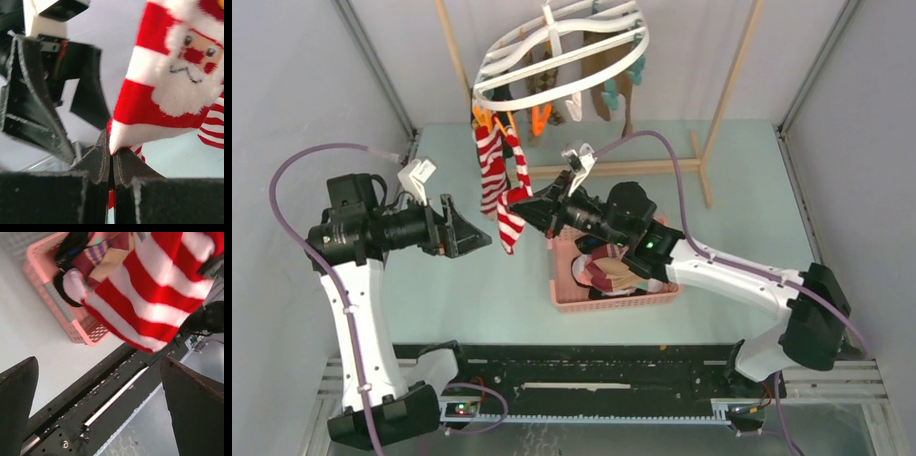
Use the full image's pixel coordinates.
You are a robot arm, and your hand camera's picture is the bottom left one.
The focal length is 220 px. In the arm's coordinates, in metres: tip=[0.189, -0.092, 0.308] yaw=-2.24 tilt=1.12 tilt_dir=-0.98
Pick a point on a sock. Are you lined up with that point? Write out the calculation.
Sock: at (169, 290)
Where the gripper would land if it went straight down: (14, 365)
Gap right in the picture ≈ 0.032 m
Gap up in the picture ≈ 0.046 m
Picture right, in the arm's axes = (cos(yaw), sin(yaw)) = (cos(-2.24), sin(-2.24)) = (-0.620, -0.784)
Picture up, in the arm's axes = (-sin(yaw), cos(yaw)) = (0.784, -0.620)
Move = gap right × picture right + gap up × picture up = 0.032 × (-0.620, -0.784) + 0.046 × (0.784, -0.620) = (0.016, -0.054) m
Target = tip + move = (0.189, -0.092) + (0.016, -0.054) = (0.205, -0.146) m
Length of the move = √(0.016² + (-0.054)²) = 0.056 m
Lined up (within 0.02 m)? 0.056 ≥ 0.02, so no
